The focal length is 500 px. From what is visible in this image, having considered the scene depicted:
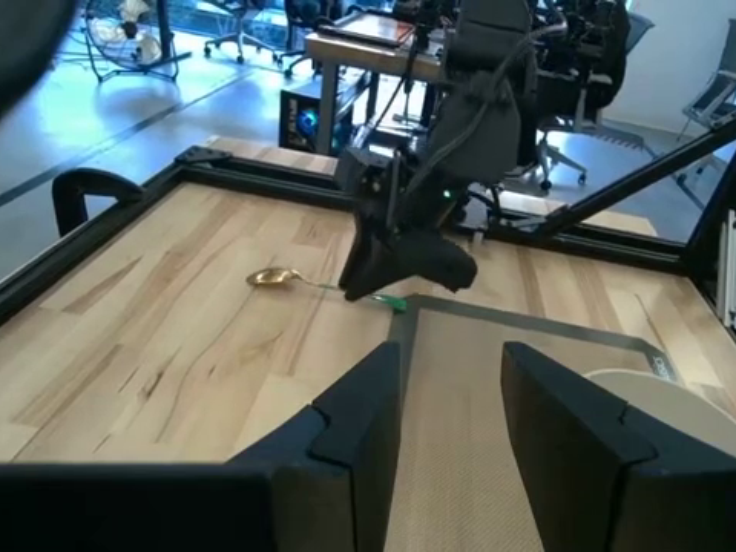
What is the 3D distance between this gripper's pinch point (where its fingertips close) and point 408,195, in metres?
0.290

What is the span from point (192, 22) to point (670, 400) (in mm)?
5369

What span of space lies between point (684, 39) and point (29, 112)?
460.7 centimetres

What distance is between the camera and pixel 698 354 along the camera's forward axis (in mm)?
522

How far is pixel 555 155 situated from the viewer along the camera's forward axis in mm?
3449

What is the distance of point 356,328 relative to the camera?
1.618 feet

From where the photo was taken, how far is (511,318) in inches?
21.20

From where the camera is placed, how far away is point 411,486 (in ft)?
1.154

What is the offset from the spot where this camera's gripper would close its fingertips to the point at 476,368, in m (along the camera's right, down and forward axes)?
(0.083, 0.068, 0.355)

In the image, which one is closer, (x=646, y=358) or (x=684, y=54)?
(x=646, y=358)

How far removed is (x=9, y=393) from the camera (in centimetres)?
38.5

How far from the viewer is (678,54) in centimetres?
367.5

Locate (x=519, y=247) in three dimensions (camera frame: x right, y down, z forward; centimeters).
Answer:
(21.1, -4.0, 67.9)

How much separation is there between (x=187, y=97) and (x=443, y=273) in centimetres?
401.6

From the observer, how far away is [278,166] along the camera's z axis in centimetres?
76.2

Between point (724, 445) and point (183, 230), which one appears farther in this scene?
point (183, 230)

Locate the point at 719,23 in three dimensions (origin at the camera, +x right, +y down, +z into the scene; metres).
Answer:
(2.656, -1.909, 3.523)

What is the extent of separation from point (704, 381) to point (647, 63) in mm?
4156

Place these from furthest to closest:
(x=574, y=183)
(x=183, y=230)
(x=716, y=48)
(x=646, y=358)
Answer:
(x=716, y=48) > (x=574, y=183) > (x=183, y=230) > (x=646, y=358)

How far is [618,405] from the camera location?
0.071 m

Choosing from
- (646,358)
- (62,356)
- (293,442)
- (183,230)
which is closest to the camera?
(293,442)

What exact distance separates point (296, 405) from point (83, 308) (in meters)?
0.225

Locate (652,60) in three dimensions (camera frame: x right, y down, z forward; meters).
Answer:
(2.242, -1.702, 3.729)

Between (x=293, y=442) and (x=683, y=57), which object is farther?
(x=683, y=57)

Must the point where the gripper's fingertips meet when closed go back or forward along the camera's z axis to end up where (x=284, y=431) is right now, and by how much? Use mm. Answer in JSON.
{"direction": "back", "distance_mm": 41}

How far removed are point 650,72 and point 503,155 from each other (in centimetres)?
433.0

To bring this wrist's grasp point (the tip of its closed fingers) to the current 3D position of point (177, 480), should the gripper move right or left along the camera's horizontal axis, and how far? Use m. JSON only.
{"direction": "left", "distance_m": 0.033}
